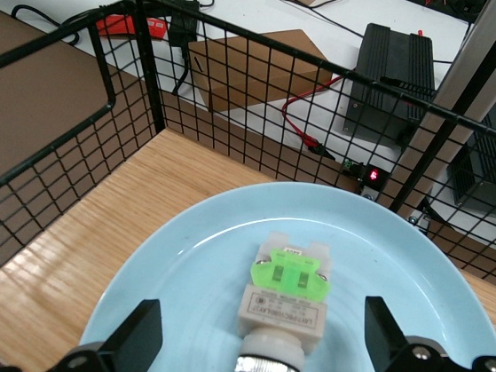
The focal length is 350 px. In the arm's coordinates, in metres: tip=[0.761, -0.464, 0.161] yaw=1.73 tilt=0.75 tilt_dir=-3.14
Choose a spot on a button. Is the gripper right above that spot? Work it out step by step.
Button: at (287, 295)
Where the gripper would land: (265, 305)
Error right in the picture ≈ 0.008 m
Error up in the picture ≈ -0.001 m
Picture right, in the arm's axes = (cos(yaw), sin(yaw)) = (cos(1.73), sin(1.73)) = (-0.159, 0.987)
Picture up, in the arm's axes = (-sin(yaw), cos(yaw)) = (-0.987, -0.159)
Move = error right · picture right + error up · picture up = 0.008 · (-0.159, 0.987) + (-0.001) · (-0.987, -0.159) = (0.000, 0.008) m
Target = tip + move = (0.761, -0.464) + (0.000, 0.008) = (0.761, -0.456) m
Distance to move = √(0.000² + 0.008²) = 0.008 m
Lined up (within 0.02 m)? 0.008 < 0.02, so yes
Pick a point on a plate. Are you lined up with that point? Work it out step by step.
Plate: at (177, 265)
Where the gripper would land: (265, 305)
Error right in the picture ≈ -0.045 m
Error up in the picture ≈ 0.020 m
Picture right, in the arm's axes = (cos(yaw), sin(yaw)) = (cos(1.73), sin(1.73)) = (-0.159, 0.987)
Picture up, in the arm's axes = (-sin(yaw), cos(yaw)) = (-0.987, -0.159)
Move = error right · picture right + error up · picture up = -0.045 · (-0.159, 0.987) + 0.020 · (-0.987, -0.159) = (-0.013, -0.048) m
Target = tip + move = (0.761, -0.464) + (-0.013, -0.048) = (0.748, -0.512) m
Distance to move = √((-0.013)² + (-0.048)²) = 0.050 m
Lined up (within 0.02 m)? 0.050 ≥ 0.02, so no
